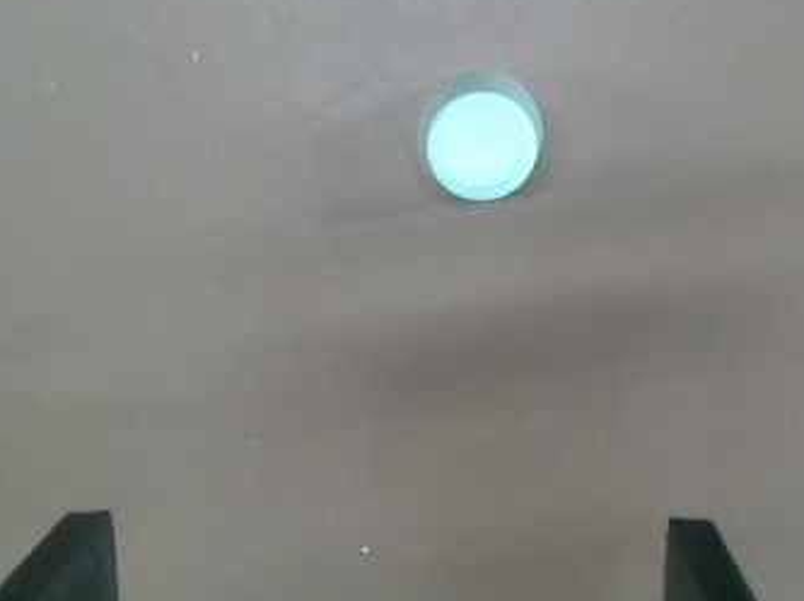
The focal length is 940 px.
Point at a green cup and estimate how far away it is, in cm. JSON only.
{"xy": [481, 138], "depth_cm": 47.5}
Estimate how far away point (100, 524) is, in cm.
15.1
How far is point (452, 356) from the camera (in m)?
0.576
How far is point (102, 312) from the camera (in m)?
0.572
